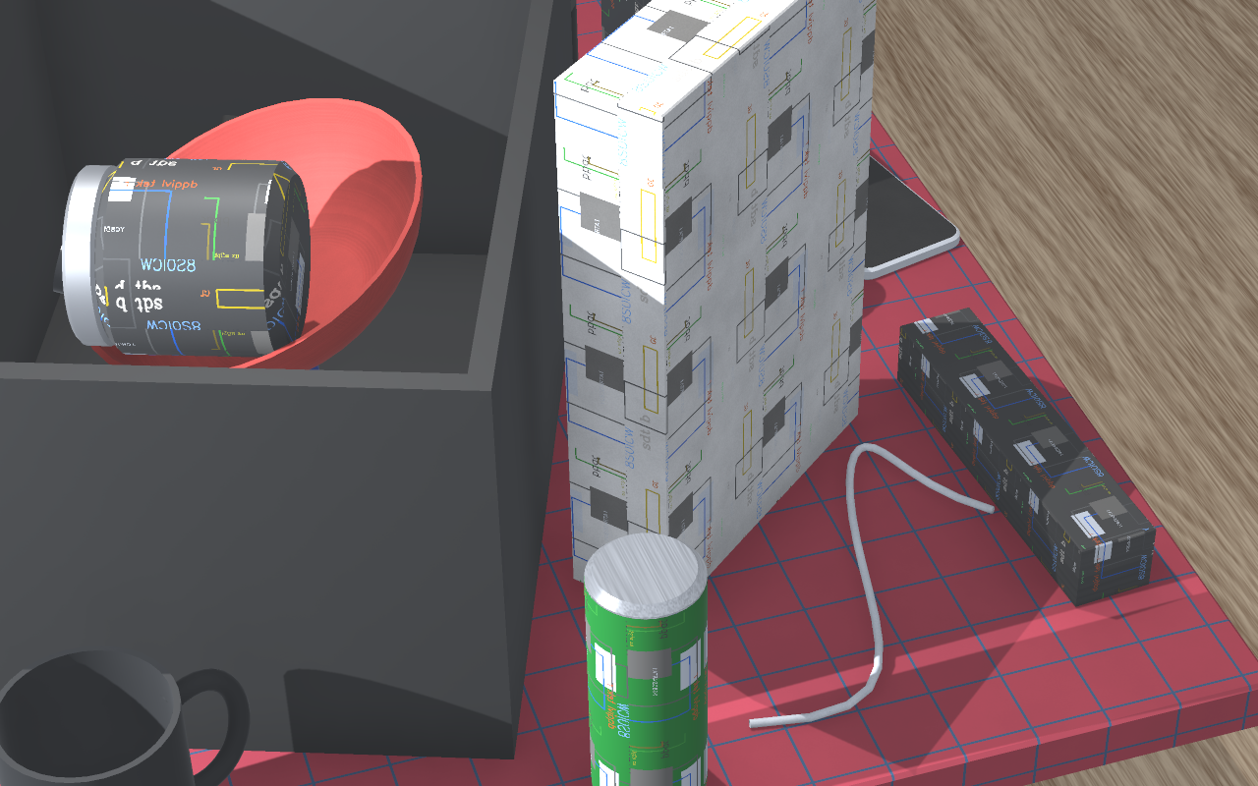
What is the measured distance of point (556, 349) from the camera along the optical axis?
1469 mm

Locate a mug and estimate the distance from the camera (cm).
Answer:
[111, 722], 123.8 cm

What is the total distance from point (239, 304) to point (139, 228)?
55 millimetres

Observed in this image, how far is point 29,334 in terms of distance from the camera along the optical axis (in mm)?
1514

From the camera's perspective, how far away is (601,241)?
124.2 cm

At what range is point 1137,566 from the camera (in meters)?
1.366

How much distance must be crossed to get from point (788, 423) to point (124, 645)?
0.355 metres

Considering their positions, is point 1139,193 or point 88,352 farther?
point 1139,193

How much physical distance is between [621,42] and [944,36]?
1.756m

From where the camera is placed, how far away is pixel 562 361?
59.36 inches

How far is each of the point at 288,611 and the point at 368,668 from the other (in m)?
0.047

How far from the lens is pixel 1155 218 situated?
267.5 centimetres

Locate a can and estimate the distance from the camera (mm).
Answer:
(647, 662), 1196 mm

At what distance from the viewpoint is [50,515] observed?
1.215 metres

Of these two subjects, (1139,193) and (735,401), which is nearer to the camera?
(735,401)

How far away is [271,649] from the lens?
4.130 feet

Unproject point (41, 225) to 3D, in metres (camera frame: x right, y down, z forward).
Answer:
(-0.322, -0.092, 1.532)

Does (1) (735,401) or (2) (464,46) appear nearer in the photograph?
(1) (735,401)

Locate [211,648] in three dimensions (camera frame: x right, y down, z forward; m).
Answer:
(-0.188, 0.116, 1.261)
